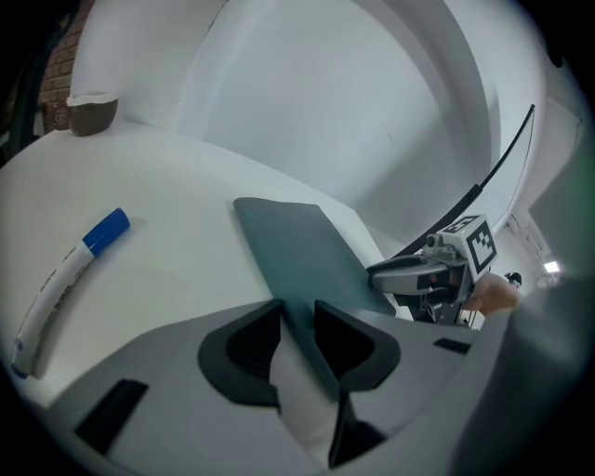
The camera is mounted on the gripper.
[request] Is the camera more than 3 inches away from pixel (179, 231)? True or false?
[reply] True.
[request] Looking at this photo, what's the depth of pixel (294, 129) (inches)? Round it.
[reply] 15
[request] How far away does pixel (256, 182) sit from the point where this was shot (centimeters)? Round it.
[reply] 23
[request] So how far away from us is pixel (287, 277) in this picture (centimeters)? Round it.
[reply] 12
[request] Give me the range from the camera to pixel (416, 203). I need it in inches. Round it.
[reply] 28
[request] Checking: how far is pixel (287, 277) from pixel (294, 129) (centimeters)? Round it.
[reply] 46
